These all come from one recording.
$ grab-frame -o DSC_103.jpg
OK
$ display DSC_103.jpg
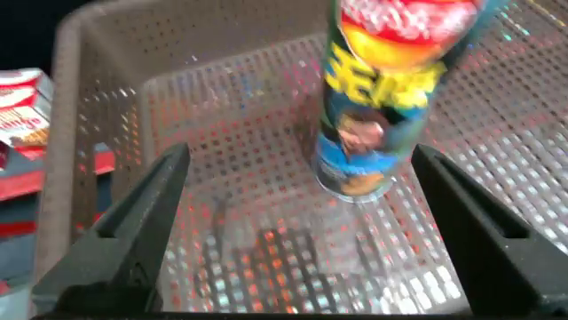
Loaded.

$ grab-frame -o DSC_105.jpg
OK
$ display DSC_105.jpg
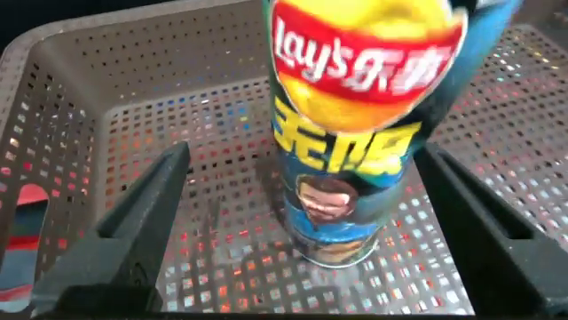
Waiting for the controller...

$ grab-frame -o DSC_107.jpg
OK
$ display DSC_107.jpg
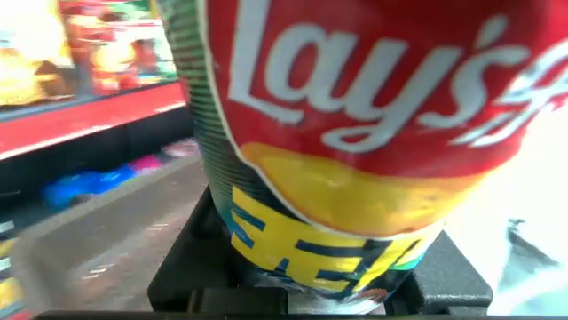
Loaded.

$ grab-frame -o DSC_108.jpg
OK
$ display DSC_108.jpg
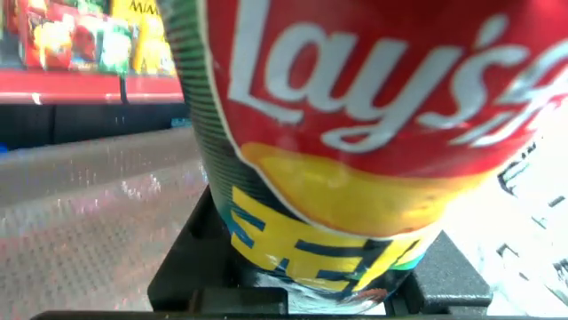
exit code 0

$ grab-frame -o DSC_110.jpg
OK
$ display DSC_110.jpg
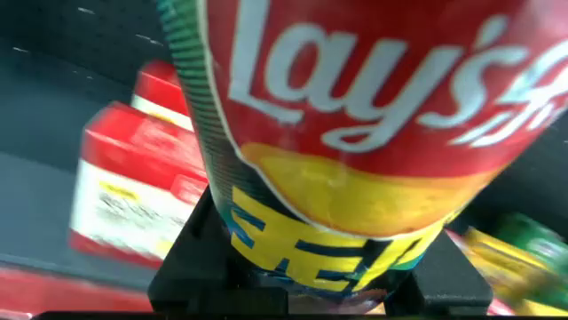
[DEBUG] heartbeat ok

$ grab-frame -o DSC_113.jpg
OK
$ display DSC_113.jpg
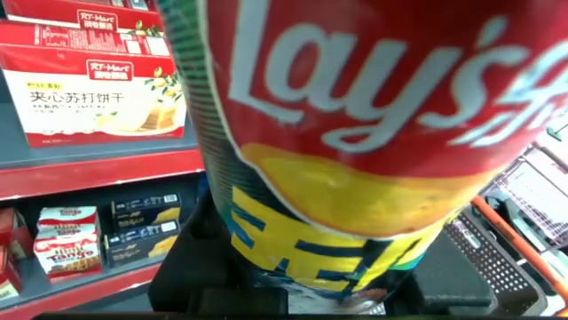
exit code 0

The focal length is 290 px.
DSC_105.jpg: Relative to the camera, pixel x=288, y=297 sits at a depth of 201 mm.
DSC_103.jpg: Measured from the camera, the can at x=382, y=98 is 152 mm away.
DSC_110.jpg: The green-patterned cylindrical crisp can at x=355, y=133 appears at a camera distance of 44 mm.
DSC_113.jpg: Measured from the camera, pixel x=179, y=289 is 73 mm away.
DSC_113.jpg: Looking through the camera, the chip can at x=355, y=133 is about 45 mm away.
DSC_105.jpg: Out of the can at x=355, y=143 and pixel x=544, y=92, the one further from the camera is pixel x=544, y=92.
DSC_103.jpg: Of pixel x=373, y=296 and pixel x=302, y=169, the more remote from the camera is pixel x=302, y=169.
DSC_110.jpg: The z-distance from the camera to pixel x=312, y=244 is 62 mm.
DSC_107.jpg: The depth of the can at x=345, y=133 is 44 mm.
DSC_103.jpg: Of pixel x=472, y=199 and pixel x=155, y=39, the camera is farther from pixel x=155, y=39.
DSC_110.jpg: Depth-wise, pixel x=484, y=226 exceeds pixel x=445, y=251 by 558 mm.
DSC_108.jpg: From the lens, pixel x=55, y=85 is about 482 mm away.
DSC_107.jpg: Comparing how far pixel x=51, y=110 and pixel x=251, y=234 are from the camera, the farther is pixel x=51, y=110.
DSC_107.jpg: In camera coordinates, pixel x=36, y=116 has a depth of 385 mm.
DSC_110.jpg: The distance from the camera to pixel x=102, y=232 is 267 mm.
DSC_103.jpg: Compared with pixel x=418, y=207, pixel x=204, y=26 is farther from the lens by 59 mm.
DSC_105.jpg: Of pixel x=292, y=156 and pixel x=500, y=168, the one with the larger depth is pixel x=500, y=168.
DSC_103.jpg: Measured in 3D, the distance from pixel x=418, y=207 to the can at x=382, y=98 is 133 mm.
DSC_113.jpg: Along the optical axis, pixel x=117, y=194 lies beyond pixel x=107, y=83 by 332 mm.
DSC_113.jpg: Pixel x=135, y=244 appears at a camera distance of 653 mm.
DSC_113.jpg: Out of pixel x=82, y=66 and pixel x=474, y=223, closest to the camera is pixel x=82, y=66.
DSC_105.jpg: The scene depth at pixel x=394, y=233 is 224 mm.
